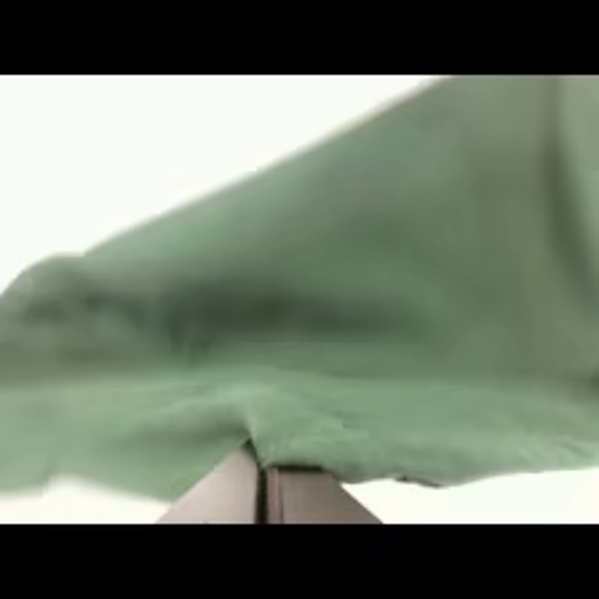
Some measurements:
Where along the depth axis is pixel <255, 477>, counting from the camera? Reply in plain English.
=> Somewhere near 16.1 centimeters.
Where along the depth axis is pixel <354, 108>, counting from the camera? Reply in plain English.
=> Somewhere near 32.0 centimeters.
Where along the depth axis is pixel <300, 504>, counting from the camera? Reply in plain English.
=> Somewhere near 14.3 centimeters.
Where along the depth axis is pixel <319, 471>, counting from the camera? Reply in plain English.
=> Somewhere near 16.4 centimeters.
Where along the depth axis is pixel <290, 127>, counting from the camera? Reply in plain English.
=> Somewhere near 34.0 centimeters.
